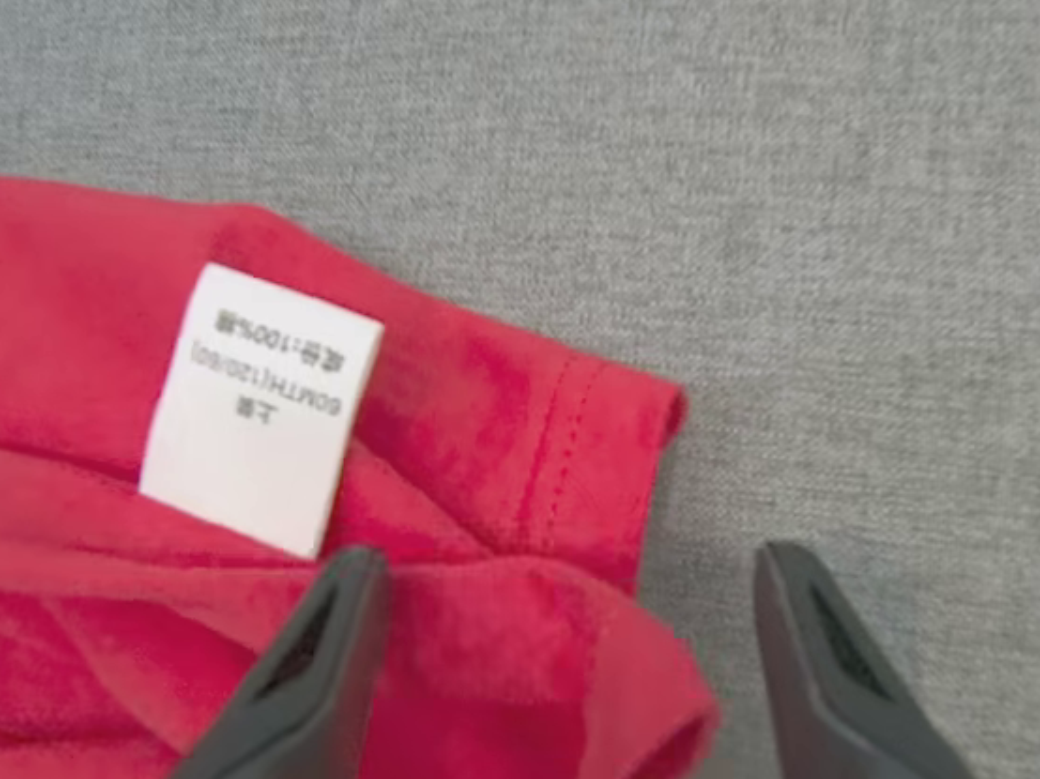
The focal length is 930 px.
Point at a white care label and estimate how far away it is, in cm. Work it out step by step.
Position in the image: (275, 353)
Endpoints: (222, 527), (294, 292)
Size in the image = √((294 - 222)² + (527 - 292)²) = 246 px
Physical size ≈ 3.2 cm
Depth = focal length × physical size / size in the image = 930 × 3.2 / 246 = 12.1 cm
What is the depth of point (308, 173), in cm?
15.1
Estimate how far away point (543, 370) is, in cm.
13.1
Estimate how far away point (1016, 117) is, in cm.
12.2
